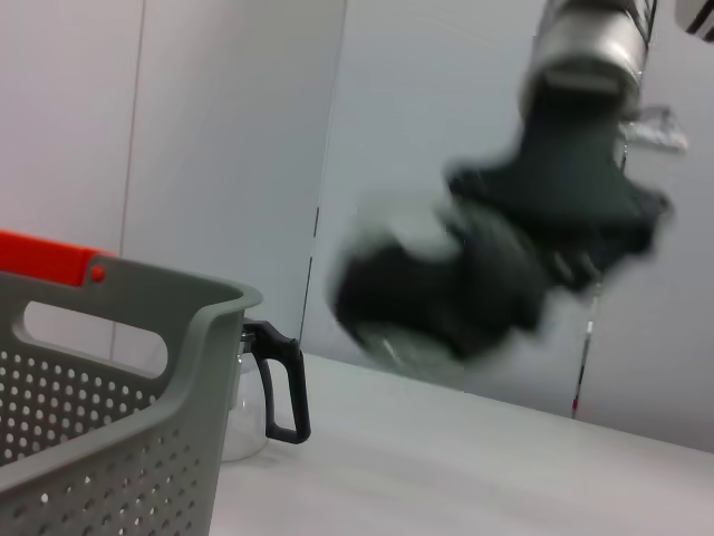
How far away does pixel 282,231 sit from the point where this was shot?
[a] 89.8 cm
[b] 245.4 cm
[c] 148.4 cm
a
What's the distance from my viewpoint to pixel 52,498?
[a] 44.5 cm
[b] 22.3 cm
b
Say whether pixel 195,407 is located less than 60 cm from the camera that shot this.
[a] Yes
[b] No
a
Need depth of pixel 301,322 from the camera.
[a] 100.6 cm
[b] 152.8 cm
a
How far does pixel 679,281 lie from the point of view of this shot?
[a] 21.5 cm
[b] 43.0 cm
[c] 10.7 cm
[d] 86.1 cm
d
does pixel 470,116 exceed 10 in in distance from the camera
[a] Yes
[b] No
a
